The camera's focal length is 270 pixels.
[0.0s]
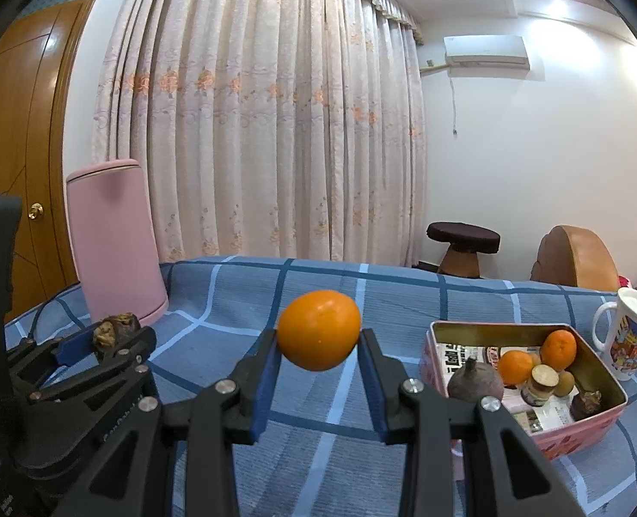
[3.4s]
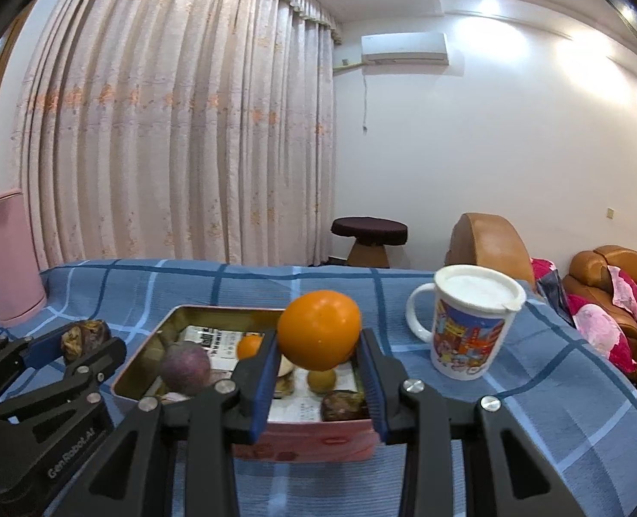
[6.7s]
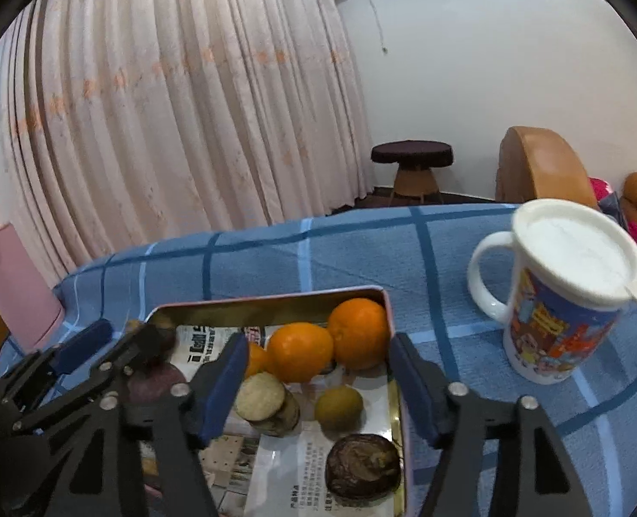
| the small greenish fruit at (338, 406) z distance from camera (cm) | 13.0 |
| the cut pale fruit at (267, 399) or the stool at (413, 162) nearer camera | cut pale fruit |
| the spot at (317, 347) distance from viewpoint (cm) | 14.5 |
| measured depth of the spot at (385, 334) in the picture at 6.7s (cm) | 15.1 |
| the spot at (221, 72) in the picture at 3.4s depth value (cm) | 115.8 |
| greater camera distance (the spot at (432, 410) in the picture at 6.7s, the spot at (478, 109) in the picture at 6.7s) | spot at (478, 109) in the picture at 6.7s |
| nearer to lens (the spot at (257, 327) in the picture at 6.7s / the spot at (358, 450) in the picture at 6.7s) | spot at (358, 450) in the picture at 6.7s |
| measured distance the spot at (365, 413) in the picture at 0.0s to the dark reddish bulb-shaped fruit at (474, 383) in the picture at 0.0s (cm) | 9.3 |
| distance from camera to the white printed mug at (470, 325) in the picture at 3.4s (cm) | 20.0 |
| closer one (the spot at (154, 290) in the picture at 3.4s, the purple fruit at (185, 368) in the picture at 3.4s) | purple fruit at (185, 368) in the picture at 3.4s |
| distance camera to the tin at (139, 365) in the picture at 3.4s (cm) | 17.8 |
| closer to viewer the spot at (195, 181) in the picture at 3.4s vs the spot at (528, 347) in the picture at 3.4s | spot at (528, 347) in the picture at 3.4s |
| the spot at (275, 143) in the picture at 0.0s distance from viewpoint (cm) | 114.6 |
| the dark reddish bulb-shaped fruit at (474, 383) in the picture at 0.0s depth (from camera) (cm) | 15.8 |
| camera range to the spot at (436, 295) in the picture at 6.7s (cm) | 19.6 |
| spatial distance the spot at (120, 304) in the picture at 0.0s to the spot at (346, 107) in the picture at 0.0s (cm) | 157.6 |
